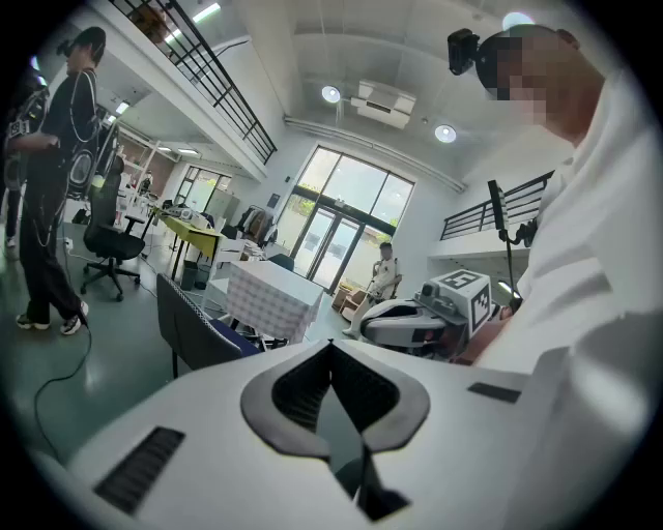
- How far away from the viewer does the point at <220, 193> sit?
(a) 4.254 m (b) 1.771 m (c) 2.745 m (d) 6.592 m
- (a)
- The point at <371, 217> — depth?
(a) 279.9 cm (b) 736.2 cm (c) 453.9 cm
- (c)
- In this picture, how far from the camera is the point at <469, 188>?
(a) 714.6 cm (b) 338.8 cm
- (b)
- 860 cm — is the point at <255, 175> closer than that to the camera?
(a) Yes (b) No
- (a)
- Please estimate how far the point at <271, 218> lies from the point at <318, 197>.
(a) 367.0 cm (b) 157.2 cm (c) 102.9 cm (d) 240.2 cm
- (b)
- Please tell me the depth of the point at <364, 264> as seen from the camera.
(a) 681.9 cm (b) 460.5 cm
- (b)
